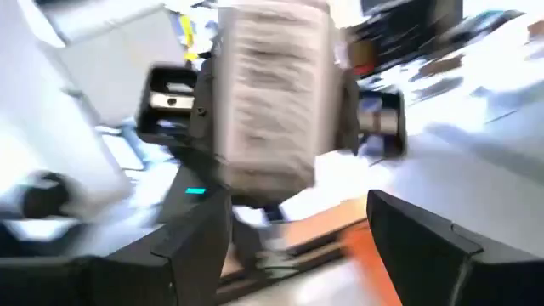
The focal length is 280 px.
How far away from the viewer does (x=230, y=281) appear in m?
0.67

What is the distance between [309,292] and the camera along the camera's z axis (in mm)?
596

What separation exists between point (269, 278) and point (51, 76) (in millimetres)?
3221

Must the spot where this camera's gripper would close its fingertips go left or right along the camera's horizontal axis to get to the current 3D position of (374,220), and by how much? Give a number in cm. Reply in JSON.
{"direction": "right", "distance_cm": 2.5}

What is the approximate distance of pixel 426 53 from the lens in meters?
2.46

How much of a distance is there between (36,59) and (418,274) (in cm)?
361.8

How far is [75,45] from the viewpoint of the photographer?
2.72 m

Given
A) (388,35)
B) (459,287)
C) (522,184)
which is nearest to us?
(459,287)

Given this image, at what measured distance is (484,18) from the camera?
2.44 metres

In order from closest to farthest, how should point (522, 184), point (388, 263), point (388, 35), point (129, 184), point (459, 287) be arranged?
1. point (459, 287)
2. point (388, 263)
3. point (522, 184)
4. point (388, 35)
5. point (129, 184)

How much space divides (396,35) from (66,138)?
3.41 metres

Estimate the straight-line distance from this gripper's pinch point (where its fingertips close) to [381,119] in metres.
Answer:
0.11

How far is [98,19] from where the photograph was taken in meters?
2.79

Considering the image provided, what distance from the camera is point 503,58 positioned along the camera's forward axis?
252.2cm

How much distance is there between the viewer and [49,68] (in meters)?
2.70

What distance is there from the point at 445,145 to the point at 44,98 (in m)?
3.80

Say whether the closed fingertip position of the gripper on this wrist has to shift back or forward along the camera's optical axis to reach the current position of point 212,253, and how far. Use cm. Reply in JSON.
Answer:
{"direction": "back", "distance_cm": 2.7}

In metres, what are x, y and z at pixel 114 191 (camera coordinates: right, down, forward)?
(-1.889, 0.451, 3.179)

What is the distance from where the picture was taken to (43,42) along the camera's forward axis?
8.603ft

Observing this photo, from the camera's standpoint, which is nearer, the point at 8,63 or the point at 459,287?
the point at 459,287

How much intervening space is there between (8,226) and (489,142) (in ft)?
11.15

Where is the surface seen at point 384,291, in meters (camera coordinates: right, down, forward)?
(0.212, 0.274, 0.539)

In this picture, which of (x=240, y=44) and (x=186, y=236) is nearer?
(x=186, y=236)

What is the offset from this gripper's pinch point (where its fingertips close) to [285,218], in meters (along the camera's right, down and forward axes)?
(0.015, 0.182, 0.729)

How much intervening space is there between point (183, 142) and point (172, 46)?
3.25m

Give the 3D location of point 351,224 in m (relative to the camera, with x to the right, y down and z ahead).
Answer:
(0.195, 0.189, 0.721)

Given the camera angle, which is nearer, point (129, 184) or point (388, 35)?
point (388, 35)
